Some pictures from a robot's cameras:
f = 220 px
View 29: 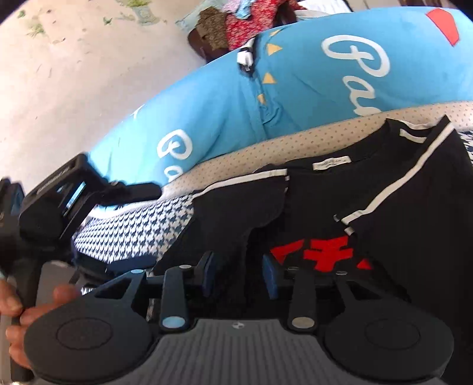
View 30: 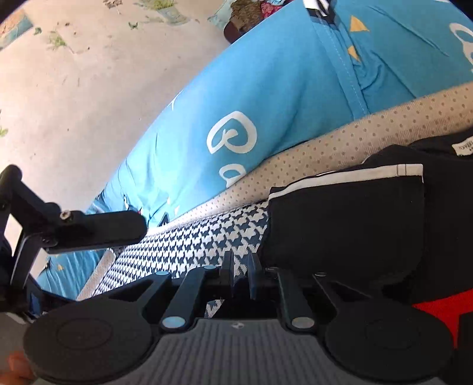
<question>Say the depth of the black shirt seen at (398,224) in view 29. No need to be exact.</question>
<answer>Its depth is about 14 cm.</answer>
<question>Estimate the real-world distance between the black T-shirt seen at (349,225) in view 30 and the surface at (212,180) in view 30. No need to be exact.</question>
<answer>Somewhere around 20 cm.</answer>
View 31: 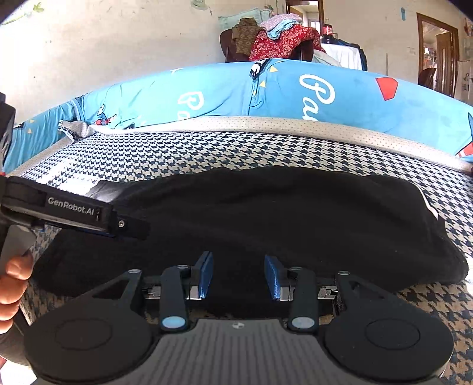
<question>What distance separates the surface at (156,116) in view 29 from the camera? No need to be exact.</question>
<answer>The depth is 35 cm.</answer>
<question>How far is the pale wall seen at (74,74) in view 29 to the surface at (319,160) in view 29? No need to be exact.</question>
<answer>My estimate is 107 cm.</answer>
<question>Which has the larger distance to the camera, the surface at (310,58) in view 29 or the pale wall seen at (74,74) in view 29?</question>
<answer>Looks like the pale wall seen at (74,74) in view 29.</answer>
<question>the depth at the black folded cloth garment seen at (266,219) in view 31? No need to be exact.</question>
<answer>Estimated at 23 cm.</answer>
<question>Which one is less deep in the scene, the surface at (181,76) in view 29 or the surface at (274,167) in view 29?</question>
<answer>The surface at (274,167) in view 29 is in front.</answer>
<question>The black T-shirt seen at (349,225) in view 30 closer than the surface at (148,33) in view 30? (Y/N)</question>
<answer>Y.</answer>
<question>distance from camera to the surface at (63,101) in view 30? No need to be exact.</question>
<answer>That's 60 cm.</answer>
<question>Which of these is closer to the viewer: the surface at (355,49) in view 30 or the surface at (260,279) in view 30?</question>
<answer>The surface at (260,279) in view 30 is closer to the camera.</answer>
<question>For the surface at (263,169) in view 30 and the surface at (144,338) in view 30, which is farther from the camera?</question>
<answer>The surface at (263,169) in view 30 is further.</answer>
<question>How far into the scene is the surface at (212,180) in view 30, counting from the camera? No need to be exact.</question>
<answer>Roughly 29 cm.</answer>
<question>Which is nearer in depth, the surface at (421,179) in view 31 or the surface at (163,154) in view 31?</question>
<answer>It's the surface at (421,179) in view 31.</answer>
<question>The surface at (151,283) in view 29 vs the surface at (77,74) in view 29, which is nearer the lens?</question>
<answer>The closer one is the surface at (151,283) in view 29.</answer>
